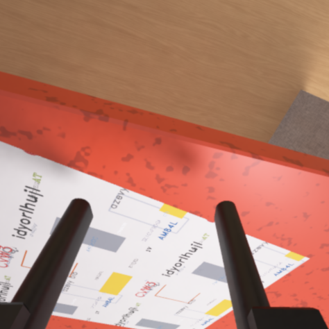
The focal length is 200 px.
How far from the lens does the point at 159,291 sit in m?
0.220

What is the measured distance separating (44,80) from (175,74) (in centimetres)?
46.8

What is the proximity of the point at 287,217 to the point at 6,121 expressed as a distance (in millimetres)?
199

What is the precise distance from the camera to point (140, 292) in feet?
0.725

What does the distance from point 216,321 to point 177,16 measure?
75.5 cm

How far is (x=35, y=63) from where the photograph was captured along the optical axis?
70.0cm

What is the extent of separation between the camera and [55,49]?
67.5cm

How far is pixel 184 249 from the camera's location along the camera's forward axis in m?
0.181

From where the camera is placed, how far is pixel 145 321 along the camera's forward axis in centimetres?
26.2

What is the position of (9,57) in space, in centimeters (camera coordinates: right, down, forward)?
(-51.6, -35.9, 68.9)

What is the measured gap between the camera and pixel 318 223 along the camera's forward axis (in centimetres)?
16.6

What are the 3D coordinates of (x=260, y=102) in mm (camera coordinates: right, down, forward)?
(379, -245, 781)

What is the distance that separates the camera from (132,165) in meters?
0.130

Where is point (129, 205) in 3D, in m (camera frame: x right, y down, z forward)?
(-0.025, 0.029, 0.150)

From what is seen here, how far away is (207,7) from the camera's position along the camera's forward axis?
2.007ft

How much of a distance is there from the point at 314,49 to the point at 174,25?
0.494 metres
